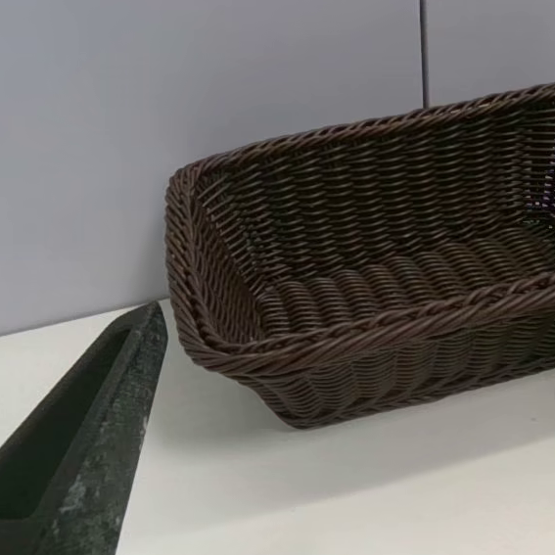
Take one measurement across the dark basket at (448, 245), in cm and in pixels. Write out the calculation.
True span ≈ 19.1 cm
Edge pixels: (424, 108), (490, 385)
Span in pixels = √((490 − 424)² + (385 − 108)²) = 285 px
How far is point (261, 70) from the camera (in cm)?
39.1
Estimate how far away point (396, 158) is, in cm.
43.3
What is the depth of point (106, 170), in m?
0.414
